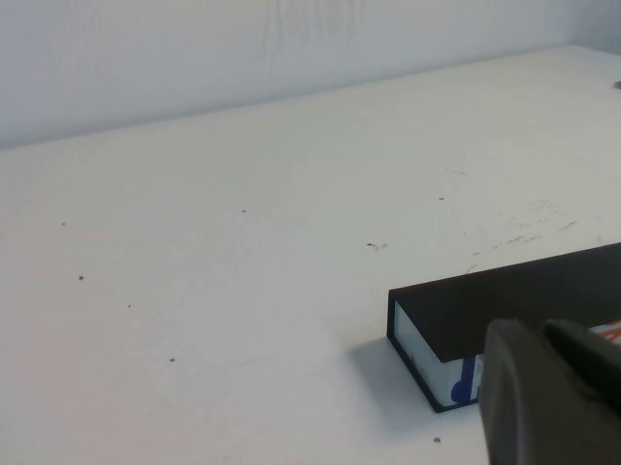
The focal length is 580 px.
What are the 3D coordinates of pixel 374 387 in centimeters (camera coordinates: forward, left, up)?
(35.1, -4.0, -8.8)

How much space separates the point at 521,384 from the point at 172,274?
40.0 centimetres

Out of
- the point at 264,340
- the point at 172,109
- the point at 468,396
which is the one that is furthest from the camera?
the point at 172,109

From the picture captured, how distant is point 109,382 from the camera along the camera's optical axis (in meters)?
0.375

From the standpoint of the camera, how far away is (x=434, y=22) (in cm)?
76.2

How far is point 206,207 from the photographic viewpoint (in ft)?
1.773

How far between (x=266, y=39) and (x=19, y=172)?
0.314 meters

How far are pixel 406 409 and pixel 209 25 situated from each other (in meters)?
0.501

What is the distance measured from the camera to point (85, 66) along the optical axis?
64.4 cm

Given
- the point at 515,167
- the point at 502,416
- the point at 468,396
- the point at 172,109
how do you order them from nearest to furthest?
1. the point at 502,416
2. the point at 468,396
3. the point at 515,167
4. the point at 172,109

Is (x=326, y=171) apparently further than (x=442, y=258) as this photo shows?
Yes

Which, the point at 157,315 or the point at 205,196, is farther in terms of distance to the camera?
the point at 205,196

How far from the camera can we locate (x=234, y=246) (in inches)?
19.13

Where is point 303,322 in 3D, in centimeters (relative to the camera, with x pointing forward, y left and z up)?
(40.4, 0.2, -5.7)

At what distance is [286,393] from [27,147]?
0.497 metres

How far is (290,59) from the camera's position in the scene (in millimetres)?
721

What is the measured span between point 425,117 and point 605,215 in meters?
0.257

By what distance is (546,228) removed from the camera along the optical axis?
0.449 m

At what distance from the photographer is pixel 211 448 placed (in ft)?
1.074

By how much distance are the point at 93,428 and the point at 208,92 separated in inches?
18.20

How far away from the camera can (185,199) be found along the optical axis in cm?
55.7

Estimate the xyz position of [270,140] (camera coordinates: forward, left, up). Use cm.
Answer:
(64.7, 4.0, 11.0)

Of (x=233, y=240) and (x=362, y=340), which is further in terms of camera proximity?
(x=233, y=240)
